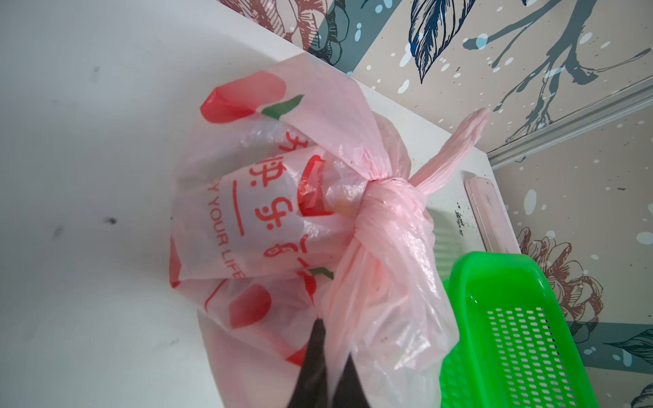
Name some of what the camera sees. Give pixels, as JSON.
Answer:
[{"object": "plastic bag", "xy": [282, 211]}, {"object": "knot", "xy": [379, 184]}]

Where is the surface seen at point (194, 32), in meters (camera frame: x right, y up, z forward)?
(-0.138, 0.164, 0.241)

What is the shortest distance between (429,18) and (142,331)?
1.547ft

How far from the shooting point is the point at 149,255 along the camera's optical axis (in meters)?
0.161

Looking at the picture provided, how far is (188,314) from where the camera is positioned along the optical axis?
0.535ft

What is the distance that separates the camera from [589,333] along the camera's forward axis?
51.6 cm

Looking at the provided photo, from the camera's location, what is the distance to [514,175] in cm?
67.0

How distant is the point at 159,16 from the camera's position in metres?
0.224

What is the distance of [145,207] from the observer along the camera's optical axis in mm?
169

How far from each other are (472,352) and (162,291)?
230mm

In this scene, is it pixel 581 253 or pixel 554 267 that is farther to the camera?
pixel 554 267

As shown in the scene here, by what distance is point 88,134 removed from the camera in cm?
16.3

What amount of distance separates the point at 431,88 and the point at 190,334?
20.48 inches

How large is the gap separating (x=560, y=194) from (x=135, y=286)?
846mm

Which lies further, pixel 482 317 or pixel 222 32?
pixel 482 317

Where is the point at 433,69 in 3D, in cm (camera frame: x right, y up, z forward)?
(19.9, 22.3, 42.1)

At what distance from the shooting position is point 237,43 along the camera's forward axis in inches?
10.63

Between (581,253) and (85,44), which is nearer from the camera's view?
(85,44)
